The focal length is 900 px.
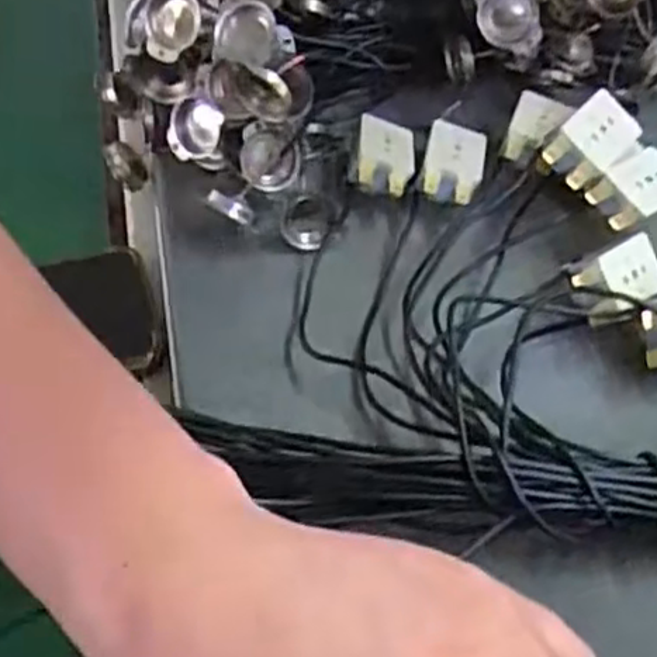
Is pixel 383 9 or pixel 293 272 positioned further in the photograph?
pixel 383 9

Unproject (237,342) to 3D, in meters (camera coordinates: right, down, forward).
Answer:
(-0.038, 0.006, 0.377)

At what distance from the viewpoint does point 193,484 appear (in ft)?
0.760

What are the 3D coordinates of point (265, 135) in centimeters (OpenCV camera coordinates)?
(-2.9, -8.9, 41.4)

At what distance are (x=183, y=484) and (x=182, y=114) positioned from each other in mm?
233

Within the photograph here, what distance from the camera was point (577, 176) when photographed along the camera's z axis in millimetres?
394

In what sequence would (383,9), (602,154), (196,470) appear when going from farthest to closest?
(383,9) → (602,154) → (196,470)

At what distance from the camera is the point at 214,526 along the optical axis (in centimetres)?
22.6

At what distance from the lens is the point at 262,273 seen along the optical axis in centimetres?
40.4

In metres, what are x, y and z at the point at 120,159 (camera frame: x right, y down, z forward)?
(-0.104, -0.085, 0.454)

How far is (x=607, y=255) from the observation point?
369mm

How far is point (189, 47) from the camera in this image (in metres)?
0.425

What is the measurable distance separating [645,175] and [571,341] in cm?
8.4

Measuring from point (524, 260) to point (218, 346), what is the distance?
0.139 m

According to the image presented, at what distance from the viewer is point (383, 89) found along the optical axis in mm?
503

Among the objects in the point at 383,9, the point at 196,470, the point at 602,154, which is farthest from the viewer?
the point at 383,9

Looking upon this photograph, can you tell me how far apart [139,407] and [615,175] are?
0.831ft

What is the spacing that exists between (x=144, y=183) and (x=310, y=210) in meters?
0.099

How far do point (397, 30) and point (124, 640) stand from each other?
38.6 centimetres

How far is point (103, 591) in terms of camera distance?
0.209 m

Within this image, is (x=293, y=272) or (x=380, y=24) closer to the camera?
(x=293, y=272)

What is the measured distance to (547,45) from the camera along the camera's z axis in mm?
471
